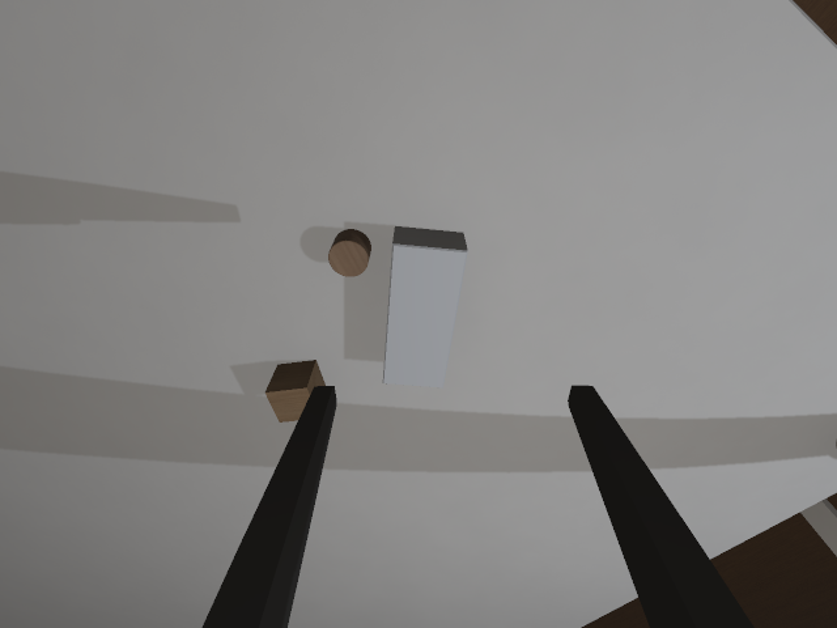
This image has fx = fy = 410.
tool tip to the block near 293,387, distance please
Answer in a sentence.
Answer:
Measured at the fingertips, my distance to the block near 293,387 is 203 millimeters.
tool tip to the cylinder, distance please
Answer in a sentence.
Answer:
Measured at the fingertips, my distance to the cylinder is 148 millimeters.
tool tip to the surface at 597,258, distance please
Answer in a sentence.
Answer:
Measured at the fingertips, my distance to the surface at 597,258 is 197 millimeters.
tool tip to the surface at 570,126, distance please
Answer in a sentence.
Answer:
Measured at the fingertips, my distance to the surface at 570,126 is 190 millimeters.
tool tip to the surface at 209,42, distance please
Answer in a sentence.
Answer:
Measured at the fingertips, my distance to the surface at 209,42 is 232 millimeters.
